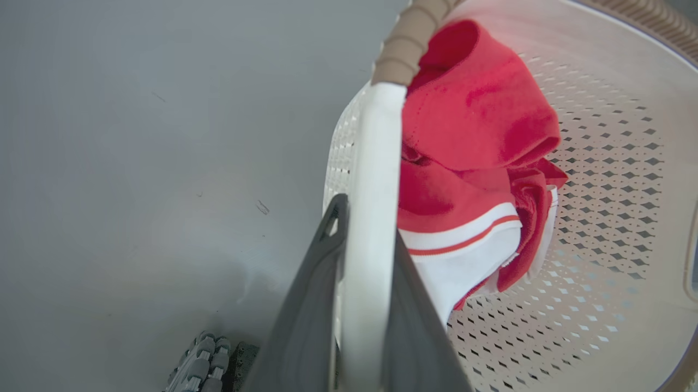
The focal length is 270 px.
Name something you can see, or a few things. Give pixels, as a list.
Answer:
- handle [402,60]

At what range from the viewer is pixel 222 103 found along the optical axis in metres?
0.27
